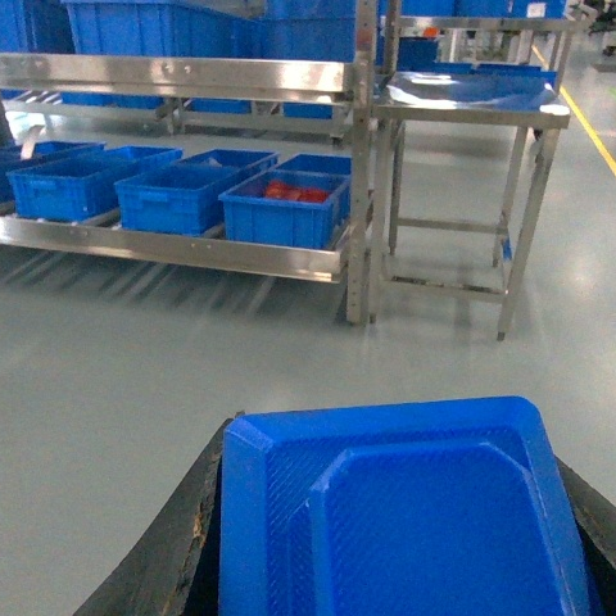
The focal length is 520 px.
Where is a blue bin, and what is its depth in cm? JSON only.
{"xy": [258, 218], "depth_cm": 167.7}
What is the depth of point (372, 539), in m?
0.064
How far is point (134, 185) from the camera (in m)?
1.791
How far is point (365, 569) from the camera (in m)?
0.063
